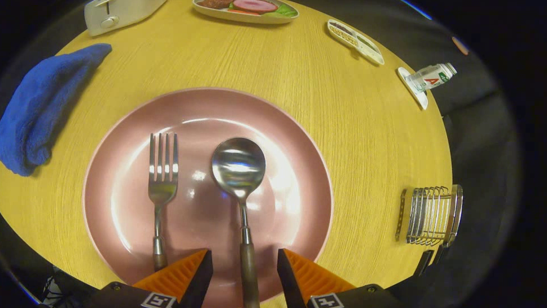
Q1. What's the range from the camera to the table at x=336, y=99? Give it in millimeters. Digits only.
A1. 244

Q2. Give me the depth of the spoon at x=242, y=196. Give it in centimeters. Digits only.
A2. 14.5

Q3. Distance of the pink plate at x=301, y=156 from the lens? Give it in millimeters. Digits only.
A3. 167

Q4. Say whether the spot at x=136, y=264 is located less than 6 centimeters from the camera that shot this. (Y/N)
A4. N

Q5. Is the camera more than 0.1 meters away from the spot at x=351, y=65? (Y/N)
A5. Y

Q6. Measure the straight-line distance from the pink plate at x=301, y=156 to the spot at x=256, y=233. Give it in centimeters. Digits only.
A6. 8.8

